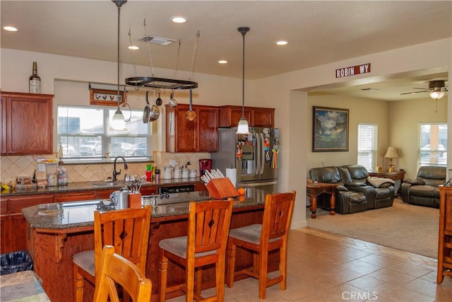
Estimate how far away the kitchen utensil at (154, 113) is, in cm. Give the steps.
Opposite edges: (154, 104), (152, 121)
Actual size ≈ 17.6 cm
Size in the image = √((154 - 152)² + (121 - 104)²) = 17 px
Focal length ≈ 370 px
Distance = focal length · actual size / size in the image = 370 · 17.6 / 17 = 383.1 cm
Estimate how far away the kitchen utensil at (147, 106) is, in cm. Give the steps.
Opposite edges: (148, 91), (144, 123)
Actual size ≈ 32.1 cm
Size in the image = √((148 - 144)² + (123 - 91)²) = 32 px
Distance = focal length · actual size / size in the image = 370 · 32.1 / 32 = 371.2 cm
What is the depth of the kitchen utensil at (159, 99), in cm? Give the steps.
Opposite edges: (160, 91), (156, 105)
Actual size ≈ 16.3 cm
Size in the image = √((160 - 156)² + (105 - 91)²) = 15 px
Distance = focal length · actual size / size in the image = 370 · 16.3 / 15 = 402.1 cm
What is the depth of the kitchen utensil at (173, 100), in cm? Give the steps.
Opposite edges: (170, 92), (175, 106)
Actual size ≈ 16.5 cm
Size in the image = √((175 - 170)² + (106 - 92)²) = 15 px
Distance = focal length · actual size / size in the image = 370 · 16.5 / 15 = 407.0 cm
